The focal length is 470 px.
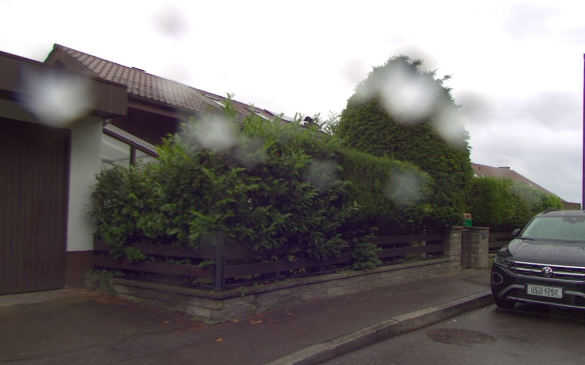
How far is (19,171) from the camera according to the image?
6210 millimetres

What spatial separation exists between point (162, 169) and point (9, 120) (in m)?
2.18

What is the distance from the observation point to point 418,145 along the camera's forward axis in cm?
941

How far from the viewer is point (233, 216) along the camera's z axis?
595 centimetres

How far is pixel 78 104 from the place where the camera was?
6.47 m

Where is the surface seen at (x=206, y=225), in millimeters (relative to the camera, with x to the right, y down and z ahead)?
(-1062, 508, 5715)

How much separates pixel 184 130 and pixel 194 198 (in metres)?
0.88

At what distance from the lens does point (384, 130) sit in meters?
9.62

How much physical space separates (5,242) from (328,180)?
180 inches

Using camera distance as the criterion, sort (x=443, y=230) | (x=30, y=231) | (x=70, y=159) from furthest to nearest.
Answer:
(x=443, y=230)
(x=70, y=159)
(x=30, y=231)

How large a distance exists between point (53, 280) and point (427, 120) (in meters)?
7.25

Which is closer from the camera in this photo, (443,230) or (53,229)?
(53,229)

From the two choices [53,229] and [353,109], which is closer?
[53,229]

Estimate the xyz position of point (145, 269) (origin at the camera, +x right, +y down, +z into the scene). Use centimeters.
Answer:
(-209, 119, 648)

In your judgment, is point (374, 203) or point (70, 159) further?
point (374, 203)

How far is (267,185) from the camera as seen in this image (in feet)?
21.9

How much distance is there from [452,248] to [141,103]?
837 centimetres

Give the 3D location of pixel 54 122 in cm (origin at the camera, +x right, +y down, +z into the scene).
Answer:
(-342, -83, 660)

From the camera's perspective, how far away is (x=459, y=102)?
10.5m

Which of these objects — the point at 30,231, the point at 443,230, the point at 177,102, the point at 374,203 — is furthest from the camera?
the point at 177,102

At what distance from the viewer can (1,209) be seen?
5984mm

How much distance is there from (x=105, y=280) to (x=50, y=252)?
34.2 inches

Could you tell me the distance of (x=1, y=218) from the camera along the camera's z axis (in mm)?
5987
